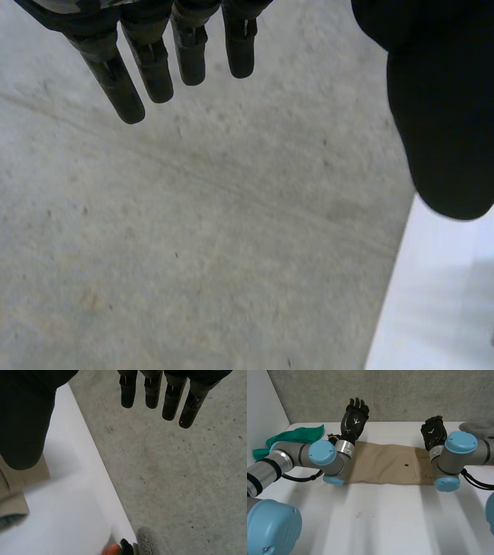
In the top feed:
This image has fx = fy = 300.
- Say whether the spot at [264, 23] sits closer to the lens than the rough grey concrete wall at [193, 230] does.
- No.
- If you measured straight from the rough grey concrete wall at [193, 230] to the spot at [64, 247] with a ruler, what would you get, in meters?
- Roughly 0.207 meters.
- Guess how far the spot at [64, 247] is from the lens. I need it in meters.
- Roughly 0.480 meters.
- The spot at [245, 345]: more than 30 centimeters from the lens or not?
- Yes.
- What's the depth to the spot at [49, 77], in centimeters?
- Roughly 56.8 centimeters.
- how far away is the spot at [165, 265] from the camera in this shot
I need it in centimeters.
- Roughly 47.1 centimeters.
